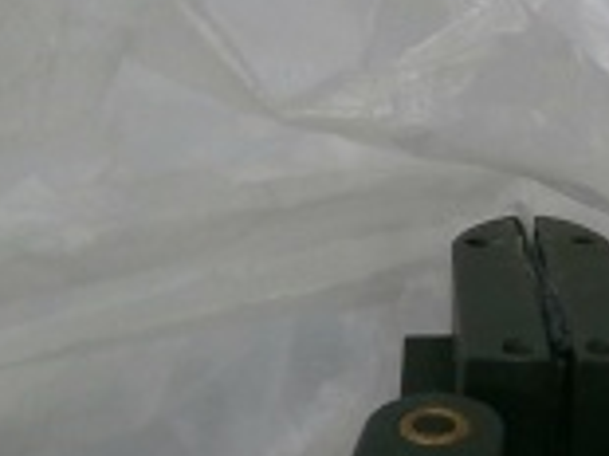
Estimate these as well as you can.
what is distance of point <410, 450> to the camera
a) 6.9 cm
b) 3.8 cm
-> a
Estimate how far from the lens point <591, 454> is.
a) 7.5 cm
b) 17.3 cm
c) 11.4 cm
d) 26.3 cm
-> a
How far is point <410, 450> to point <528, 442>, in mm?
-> 15 mm
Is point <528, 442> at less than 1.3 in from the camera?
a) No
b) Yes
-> a
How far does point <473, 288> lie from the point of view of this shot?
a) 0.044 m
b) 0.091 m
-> b
